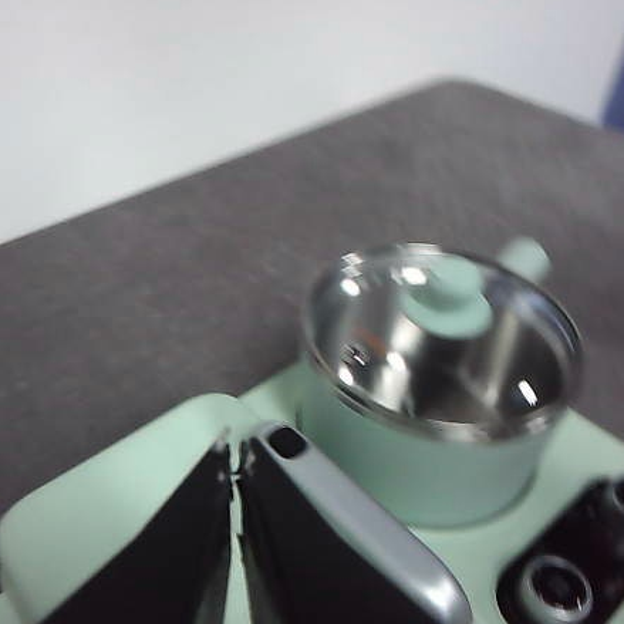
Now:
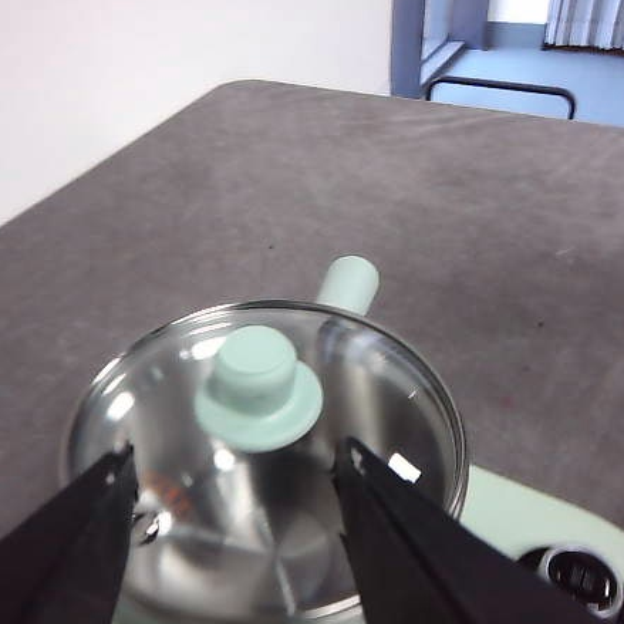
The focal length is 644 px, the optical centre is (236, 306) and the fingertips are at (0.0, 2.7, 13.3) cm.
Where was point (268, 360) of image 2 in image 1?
[463, 281]
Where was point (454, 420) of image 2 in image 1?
[580, 362]
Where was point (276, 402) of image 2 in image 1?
[460, 309]
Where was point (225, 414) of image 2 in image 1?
[421, 308]
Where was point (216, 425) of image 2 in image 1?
[414, 312]
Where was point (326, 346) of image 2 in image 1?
[495, 295]
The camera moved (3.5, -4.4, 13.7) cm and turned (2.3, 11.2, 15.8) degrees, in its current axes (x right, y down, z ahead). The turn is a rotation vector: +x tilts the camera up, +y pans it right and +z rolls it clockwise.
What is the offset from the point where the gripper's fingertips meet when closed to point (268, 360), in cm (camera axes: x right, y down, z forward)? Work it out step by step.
In image 1: (463, 281)
Lens distortion: small
Corrected for the turn = (463, 281) rotated by (-2.3, -11.2, -15.8) degrees = (319, 266)
Disparity in y = 266 − 360 = -94 px
Pixels from centre = 266 − 306 = -40 px
Depth = (focal length × move down − pixels from centre × move ahead) ÷ disparity = (644 × (-4.4) − (-40) × 13.7) ÷ (-94) = (-2833.6 − (-548)) ÷ (-94) = -2285.6 ÷ (-94) = 24.3 cm
Right of the camera = (x − centre x) × depth ÷ focal length = (268 − 236) × 24.3 ÷ 644 = 1.2 cm
Down from the camera = (y − centre y) × depth ÷ focal length = (360 − 306) × 24.3 ÷ 644 = 2.0 cm
From the fingertips = (right, down, depth) − fingertips = (1.2, 2.0, 24.3) − (0.0, 2.7, 13.3) = (1.2, -0.7, 11.0) cm
Between the fingers? no
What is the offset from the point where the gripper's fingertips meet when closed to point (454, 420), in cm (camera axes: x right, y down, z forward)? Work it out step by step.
In image 1: (580, 362)
Lens distortion: small
Corrected for the turn = (580, 362) rotated by (-2.3, -11.2, -15.8) degrees = (439, 310)
Disparity in y = 310 − 420 = -110 px
Pixels from centre = 310 − 306 = 4 px
Depth = (focal length × move down − pixels from centre × move ahead) ÷ disparity = (644 × (-4.4) − 4 × 13.7) ÷ (-110) = (-2833.6 − 54.8) ÷ (-110) = -2888.4 ÷ (-110) = 26.3 cm
Right of the camera = (x − centre x) × depth ÷ focal length = (454 − 236) × 26.3 ÷ 644 = 8.9 cm
Down from the camera = (y − centre y) × depth ÷ focal length = (420 − 306) × 26.3 ÷ 644 = 4.7 cm
From the fingertips = (right, down, depth) − fingertips = (8.9, 4.7, 26.3) − (0.0, 2.7, 13.3) = (8.9, 2.0, 13.0) cm
Between the fingers? no
